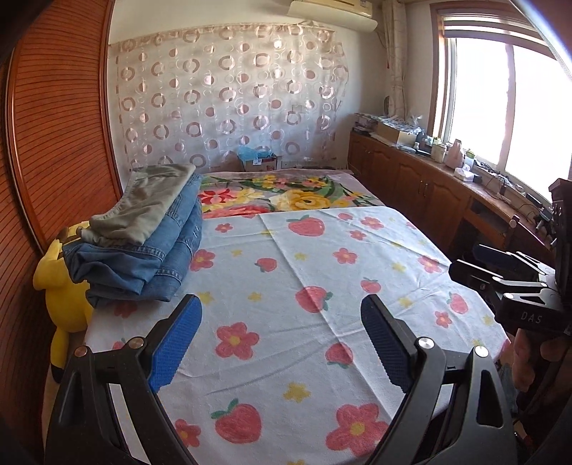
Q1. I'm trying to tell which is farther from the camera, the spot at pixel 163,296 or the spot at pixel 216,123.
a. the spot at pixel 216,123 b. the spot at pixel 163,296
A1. a

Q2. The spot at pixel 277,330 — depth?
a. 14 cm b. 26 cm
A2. b

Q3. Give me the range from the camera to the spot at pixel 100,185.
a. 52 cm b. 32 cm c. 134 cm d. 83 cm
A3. d

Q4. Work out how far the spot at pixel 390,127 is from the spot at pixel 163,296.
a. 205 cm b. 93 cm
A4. a

